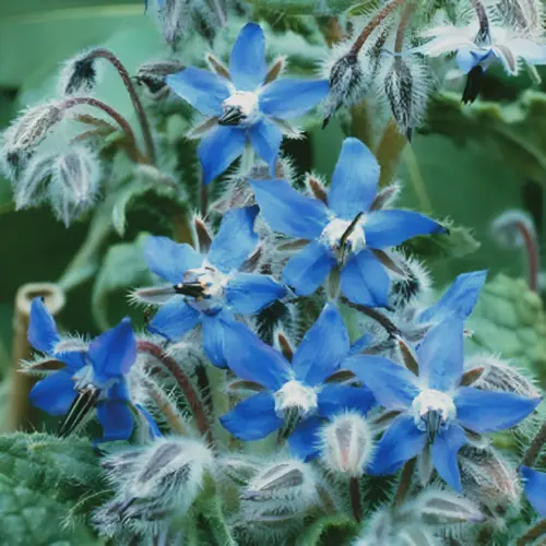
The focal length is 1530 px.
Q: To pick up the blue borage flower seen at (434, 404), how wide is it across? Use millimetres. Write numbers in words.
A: twenty-four millimetres
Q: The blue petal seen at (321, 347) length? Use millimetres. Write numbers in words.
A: ten millimetres
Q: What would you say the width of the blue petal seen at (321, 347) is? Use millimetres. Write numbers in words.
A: six millimetres
